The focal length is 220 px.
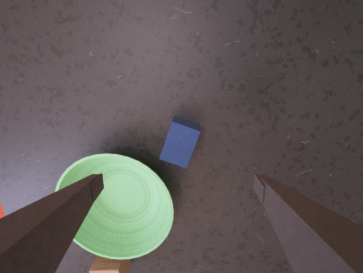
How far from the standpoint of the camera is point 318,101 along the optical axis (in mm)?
254

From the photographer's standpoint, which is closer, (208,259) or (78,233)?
(78,233)

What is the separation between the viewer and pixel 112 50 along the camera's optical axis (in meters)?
0.250

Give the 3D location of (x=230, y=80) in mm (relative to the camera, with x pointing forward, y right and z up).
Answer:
(252, 56, 64)

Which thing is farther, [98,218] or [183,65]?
[98,218]

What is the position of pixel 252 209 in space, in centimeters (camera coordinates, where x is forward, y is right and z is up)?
(29.7, 9.5, -9.8)

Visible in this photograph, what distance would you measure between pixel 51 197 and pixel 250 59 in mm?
227

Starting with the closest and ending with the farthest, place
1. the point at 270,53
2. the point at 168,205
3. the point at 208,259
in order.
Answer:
1. the point at 270,53
2. the point at 168,205
3. the point at 208,259

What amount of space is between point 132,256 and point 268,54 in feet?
0.950

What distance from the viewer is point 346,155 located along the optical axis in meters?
0.269

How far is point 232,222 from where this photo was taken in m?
0.304

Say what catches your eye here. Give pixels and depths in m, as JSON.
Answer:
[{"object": "bowl", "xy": [122, 207], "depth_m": 0.302}, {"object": "block", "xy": [180, 141], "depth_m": 0.240}]

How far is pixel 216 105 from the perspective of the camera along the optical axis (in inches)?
10.27

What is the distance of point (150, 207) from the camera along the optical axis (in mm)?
296

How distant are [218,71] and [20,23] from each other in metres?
0.228

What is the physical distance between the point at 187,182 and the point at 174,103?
104 millimetres

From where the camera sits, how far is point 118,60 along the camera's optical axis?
0.253 meters

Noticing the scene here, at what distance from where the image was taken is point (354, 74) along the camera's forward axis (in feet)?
0.798
